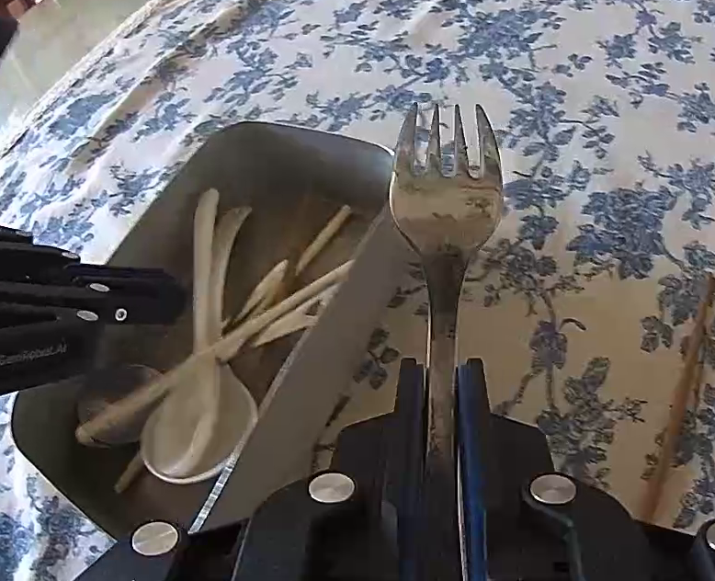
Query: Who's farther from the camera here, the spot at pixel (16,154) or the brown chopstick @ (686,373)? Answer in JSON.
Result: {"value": "spot at pixel (16,154)"}
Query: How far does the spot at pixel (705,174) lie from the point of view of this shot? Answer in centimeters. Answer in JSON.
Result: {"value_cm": 27.8}
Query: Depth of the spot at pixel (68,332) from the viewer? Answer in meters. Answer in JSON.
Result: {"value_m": 0.157}
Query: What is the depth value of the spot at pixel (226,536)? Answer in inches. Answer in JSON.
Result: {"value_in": 3.1}
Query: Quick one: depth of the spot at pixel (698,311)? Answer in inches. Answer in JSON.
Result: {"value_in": 9.3}
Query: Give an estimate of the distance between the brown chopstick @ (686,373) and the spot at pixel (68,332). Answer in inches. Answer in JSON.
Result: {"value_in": 9.6}
